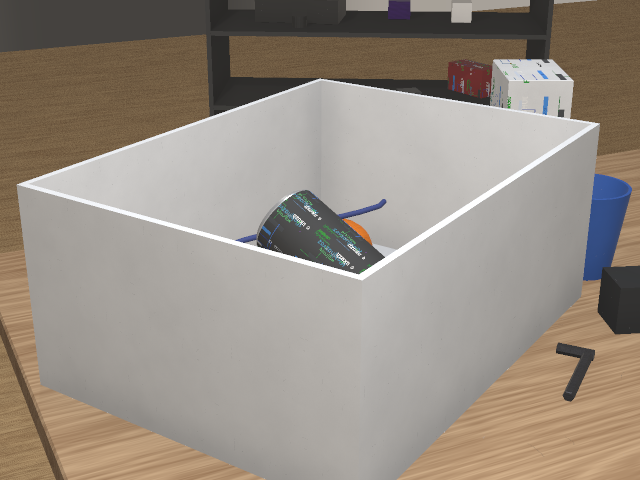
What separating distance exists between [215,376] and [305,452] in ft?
0.268

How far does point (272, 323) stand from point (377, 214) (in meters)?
0.433

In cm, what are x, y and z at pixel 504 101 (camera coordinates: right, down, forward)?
(18.8, -14.1, 103.8)

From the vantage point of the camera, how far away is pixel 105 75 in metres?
4.662

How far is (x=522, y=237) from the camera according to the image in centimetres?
80.1

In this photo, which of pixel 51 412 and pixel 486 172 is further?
pixel 486 172

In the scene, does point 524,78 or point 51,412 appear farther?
point 524,78

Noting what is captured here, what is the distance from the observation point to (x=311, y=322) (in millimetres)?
628

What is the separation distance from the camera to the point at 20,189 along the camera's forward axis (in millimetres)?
749

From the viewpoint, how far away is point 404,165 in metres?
1.024

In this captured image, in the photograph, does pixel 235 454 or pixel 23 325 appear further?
pixel 23 325

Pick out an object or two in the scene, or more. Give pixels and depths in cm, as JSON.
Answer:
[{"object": "hex key", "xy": [579, 369], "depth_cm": 82.2}]

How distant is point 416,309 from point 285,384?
9.8 cm

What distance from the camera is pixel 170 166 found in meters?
0.880

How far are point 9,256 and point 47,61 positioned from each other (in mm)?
4098

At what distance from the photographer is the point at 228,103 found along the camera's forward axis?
2.668 metres

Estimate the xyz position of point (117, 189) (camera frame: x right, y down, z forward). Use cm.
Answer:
(-16.6, -4.1, 83.2)

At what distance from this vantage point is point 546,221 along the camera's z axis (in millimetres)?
839
